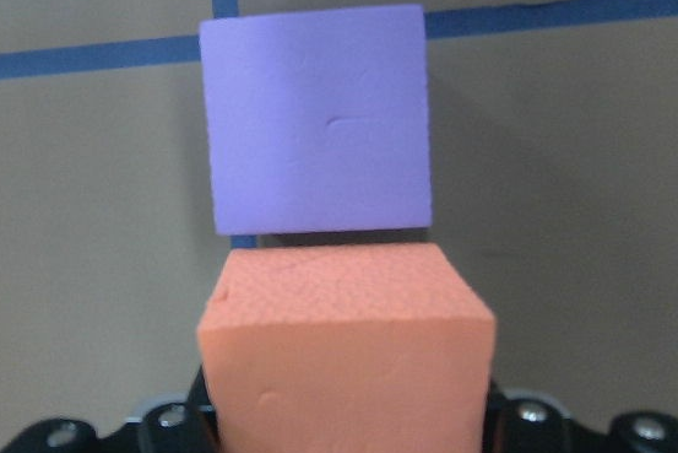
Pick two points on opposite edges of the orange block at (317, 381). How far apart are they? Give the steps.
Actual span ≈ 5.5 cm
Opposite edges: (206, 381), (488, 381)
Span in the image = 488 - 206 = 282 px
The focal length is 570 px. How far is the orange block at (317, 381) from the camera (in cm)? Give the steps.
Distance from the camera = focal length · actual span / span in the image = 570 · 5.5 / 282 = 11.1 cm
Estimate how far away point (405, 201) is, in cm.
15.8
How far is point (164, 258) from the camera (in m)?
0.230
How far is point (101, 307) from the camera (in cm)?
23.5
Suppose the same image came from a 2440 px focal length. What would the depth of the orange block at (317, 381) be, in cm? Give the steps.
Distance from the camera = focal length · actual span / span in the image = 2440 · 5.5 / 282 = 47.6 cm
